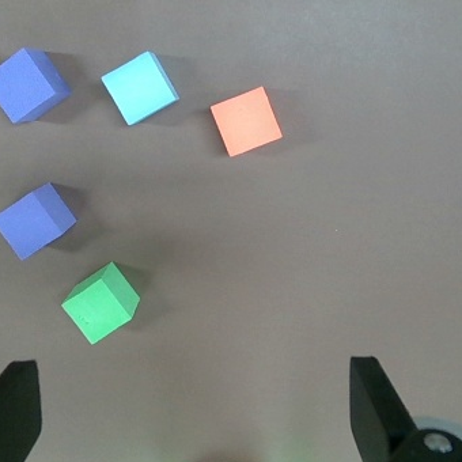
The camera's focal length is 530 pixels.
Before approaching the light blue block located at <140, 89>, how far must I move horizontally and vertically to be lined up? Report lengths in centimetres.
8.2 to the left, 10.6 up
Estimate how much forward motion is left before the fingertips draw level with the light blue block located at <140, 89>. Report lengths in centimetres. Digits only.
42.4
